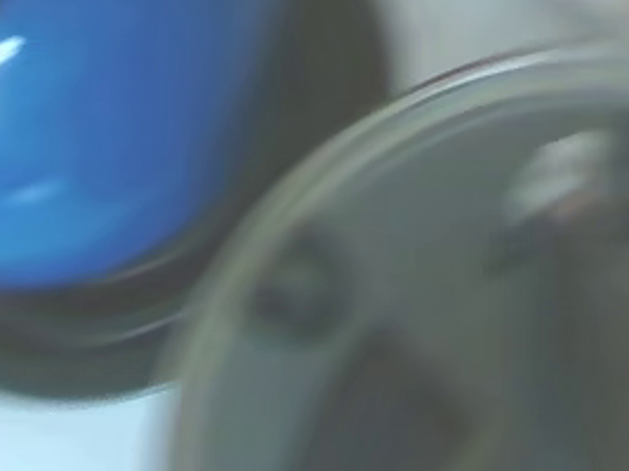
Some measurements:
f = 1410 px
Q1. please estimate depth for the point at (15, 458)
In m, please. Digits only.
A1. 0.425

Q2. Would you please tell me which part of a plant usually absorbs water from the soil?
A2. A plant usually absorbs water from the soil through its roots.

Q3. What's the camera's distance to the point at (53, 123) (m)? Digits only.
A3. 0.352

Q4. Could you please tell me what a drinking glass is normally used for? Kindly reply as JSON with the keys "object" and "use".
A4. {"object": "drinking glass", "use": "holding beverages for drinking"}

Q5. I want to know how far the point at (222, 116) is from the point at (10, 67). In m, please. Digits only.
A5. 0.071

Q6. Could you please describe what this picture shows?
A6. A blurry close-up shows a shiny, round, greyish metallic-looking object with a rim, next to a glossy blue object with a dark surround, on a pale surface.

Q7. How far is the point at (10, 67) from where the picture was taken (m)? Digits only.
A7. 0.340

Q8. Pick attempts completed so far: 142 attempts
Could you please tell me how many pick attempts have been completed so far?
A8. 142 attempts

